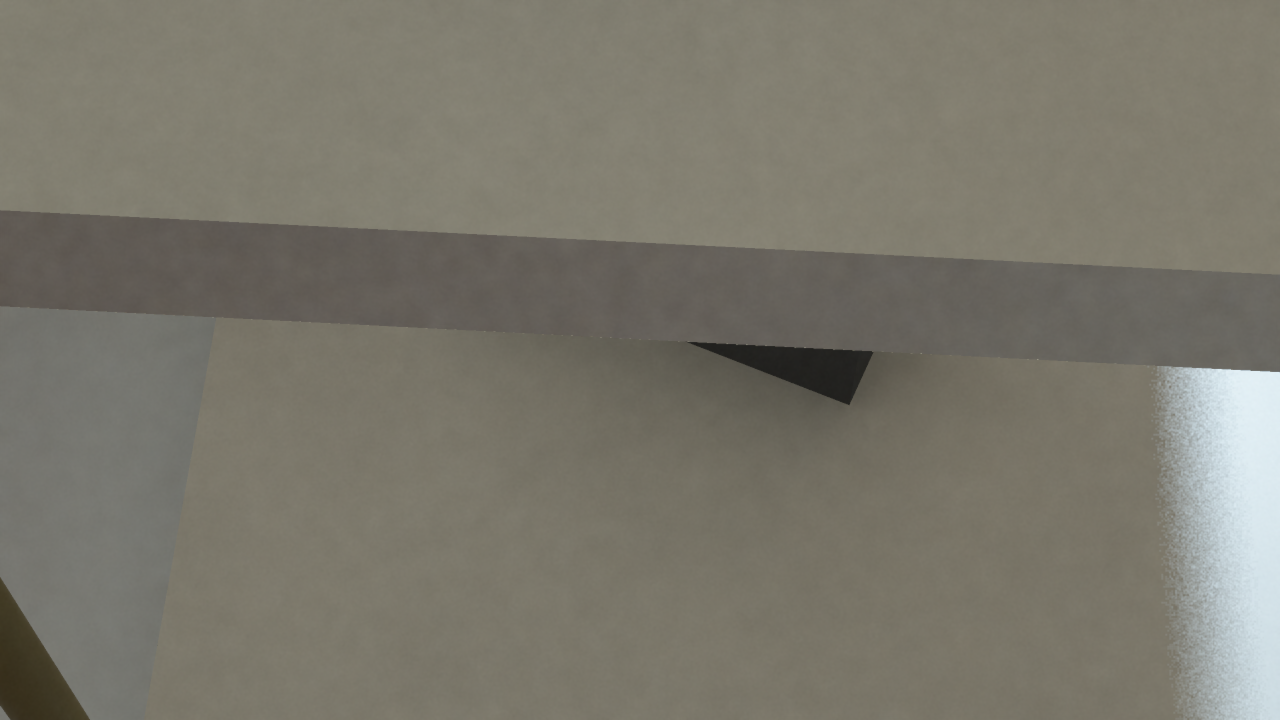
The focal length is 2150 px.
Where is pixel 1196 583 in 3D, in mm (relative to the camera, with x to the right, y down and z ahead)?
(98, 39, 380)

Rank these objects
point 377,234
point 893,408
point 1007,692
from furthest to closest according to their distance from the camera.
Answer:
point 893,408 > point 1007,692 > point 377,234

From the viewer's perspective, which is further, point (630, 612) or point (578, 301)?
point (630, 612)

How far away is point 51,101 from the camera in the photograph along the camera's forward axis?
0.655 feet

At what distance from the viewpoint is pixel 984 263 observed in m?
0.19

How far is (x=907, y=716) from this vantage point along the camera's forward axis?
36.8cm

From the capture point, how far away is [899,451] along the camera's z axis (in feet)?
1.29

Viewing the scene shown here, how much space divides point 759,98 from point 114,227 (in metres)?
0.06

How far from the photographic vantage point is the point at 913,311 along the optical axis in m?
0.20

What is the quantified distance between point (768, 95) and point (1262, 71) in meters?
0.05

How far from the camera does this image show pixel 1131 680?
37.1 centimetres

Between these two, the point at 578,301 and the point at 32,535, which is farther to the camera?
the point at 32,535

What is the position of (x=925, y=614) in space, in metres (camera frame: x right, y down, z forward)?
(0.050, 0.045, 0.377)

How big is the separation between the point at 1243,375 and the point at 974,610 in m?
0.07

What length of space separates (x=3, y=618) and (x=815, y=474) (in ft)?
0.53

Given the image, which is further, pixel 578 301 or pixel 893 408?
pixel 893 408

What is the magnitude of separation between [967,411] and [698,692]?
0.244 ft

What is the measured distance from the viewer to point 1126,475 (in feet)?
1.28

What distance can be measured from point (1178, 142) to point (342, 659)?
0.21 m

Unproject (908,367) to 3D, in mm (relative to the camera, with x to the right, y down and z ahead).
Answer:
(50, 1, 401)

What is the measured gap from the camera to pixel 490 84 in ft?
0.66

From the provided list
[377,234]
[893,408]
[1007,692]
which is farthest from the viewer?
[893,408]

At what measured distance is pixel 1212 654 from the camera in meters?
0.37
